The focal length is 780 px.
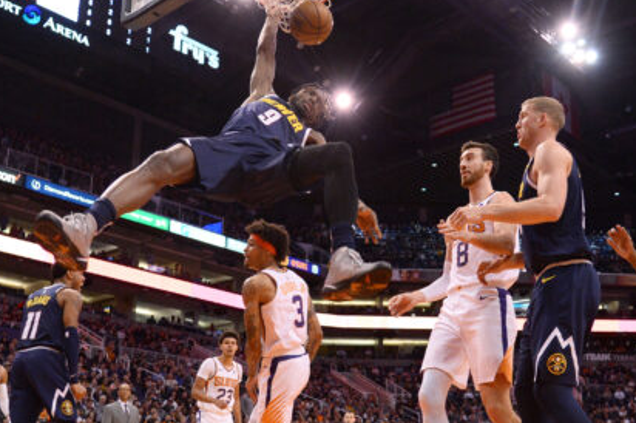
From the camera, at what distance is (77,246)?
10.8 feet

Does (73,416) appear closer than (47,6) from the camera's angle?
Yes

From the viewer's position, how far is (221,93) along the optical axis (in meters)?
29.4

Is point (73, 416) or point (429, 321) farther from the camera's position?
point (429, 321)

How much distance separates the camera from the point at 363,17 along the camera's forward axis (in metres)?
26.0

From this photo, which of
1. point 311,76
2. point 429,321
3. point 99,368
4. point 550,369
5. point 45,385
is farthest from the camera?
point 429,321

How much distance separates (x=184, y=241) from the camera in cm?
2832

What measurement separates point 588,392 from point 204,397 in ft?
85.9

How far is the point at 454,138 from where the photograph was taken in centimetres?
2792

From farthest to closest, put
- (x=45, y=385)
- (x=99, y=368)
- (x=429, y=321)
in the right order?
(x=429, y=321) > (x=99, y=368) > (x=45, y=385)

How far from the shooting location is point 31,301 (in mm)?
6123

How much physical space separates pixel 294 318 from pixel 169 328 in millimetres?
23610

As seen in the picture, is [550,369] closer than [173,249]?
Yes

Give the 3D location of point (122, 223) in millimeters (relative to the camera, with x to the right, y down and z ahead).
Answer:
(-6656, 406, 26708)

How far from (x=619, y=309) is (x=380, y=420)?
15950 mm

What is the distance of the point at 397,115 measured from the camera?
2951cm

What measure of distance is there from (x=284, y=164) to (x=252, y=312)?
1.36 m

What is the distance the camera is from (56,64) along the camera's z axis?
26.4m

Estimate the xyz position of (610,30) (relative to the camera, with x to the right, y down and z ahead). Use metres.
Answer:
(9.51, -5.89, 25.36)

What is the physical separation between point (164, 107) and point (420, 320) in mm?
13806

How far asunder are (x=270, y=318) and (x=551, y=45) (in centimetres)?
2174

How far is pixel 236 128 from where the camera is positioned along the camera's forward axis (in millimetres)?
4149

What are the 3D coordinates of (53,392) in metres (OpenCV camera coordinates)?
(-1.96, 1.34, 5.74)
